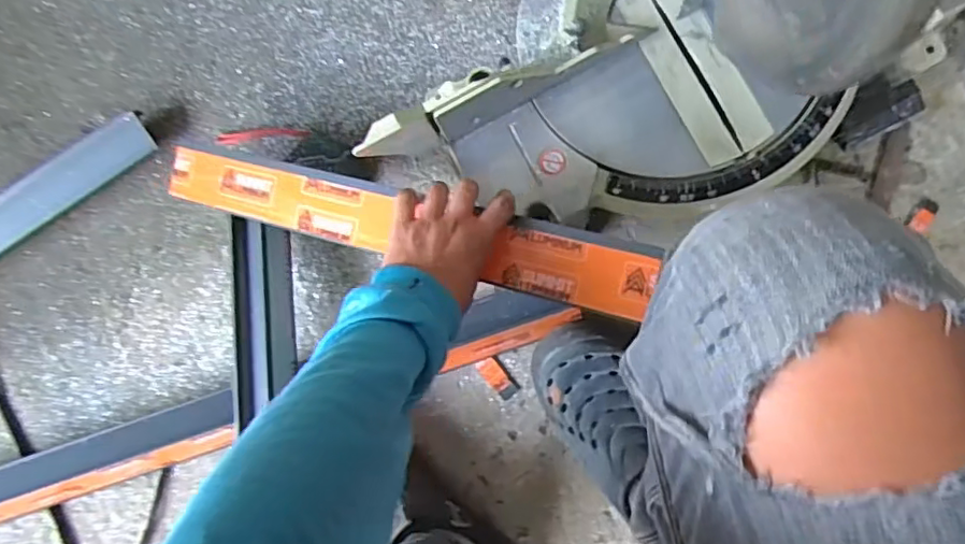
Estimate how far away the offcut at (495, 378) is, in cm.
66.3
